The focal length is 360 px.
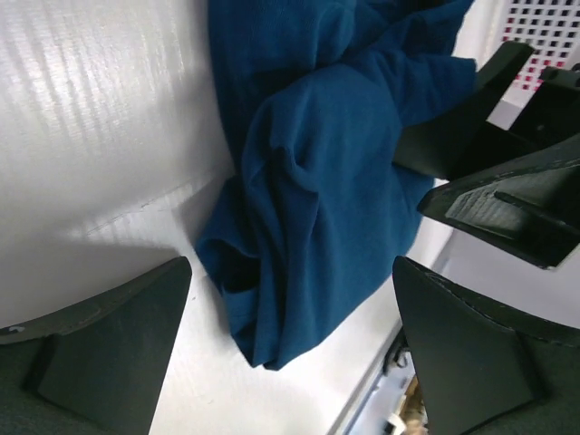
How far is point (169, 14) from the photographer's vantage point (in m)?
0.106

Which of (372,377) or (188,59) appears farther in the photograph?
(372,377)

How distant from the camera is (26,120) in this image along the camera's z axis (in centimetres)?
8.6

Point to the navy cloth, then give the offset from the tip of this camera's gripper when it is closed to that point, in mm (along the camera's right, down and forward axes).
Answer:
(326, 190), offset (17, -31, 6)

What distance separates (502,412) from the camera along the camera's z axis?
7.2 cm

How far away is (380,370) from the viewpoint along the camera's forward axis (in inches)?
25.16

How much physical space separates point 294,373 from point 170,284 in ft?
0.670

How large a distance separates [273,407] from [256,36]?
0.884 ft

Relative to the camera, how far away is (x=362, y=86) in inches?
6.17

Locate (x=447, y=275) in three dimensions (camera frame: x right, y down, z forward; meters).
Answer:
(0.417, 0.142, 0.951)

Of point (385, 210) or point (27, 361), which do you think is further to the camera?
point (385, 210)

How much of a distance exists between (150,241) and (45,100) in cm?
5.7

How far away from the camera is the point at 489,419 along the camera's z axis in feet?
0.251

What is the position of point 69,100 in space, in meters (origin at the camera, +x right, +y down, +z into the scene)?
(-0.058, -0.032, 0.092)

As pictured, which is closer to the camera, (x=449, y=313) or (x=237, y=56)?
(x=449, y=313)

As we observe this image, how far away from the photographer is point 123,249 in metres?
0.121

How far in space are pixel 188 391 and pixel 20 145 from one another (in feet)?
0.466

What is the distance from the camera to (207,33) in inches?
4.68
